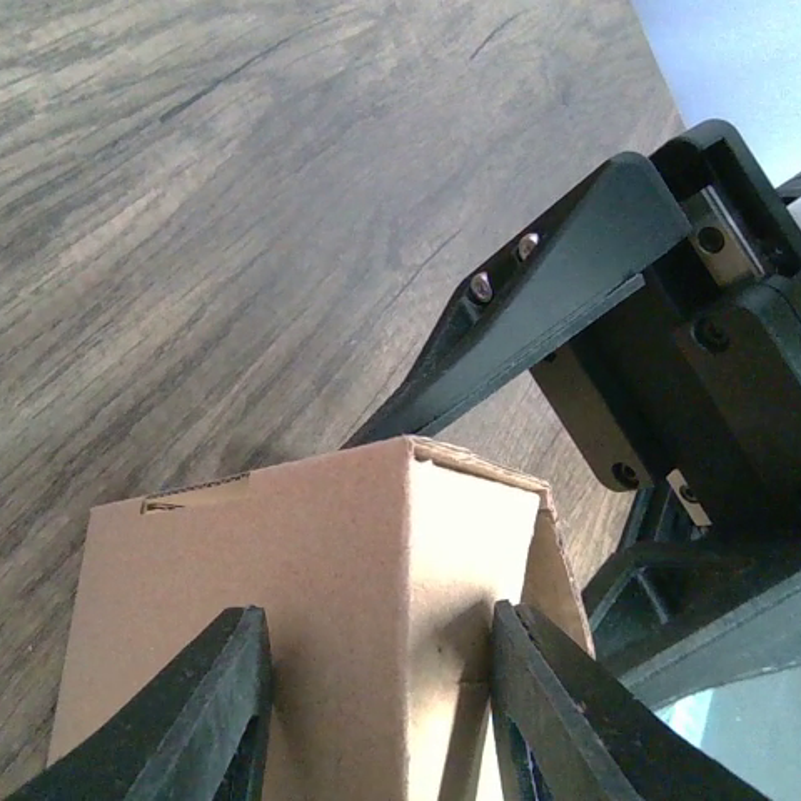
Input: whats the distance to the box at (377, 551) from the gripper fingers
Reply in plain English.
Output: The box at (377, 551) lies roughly 0.7 in from the fingertips.
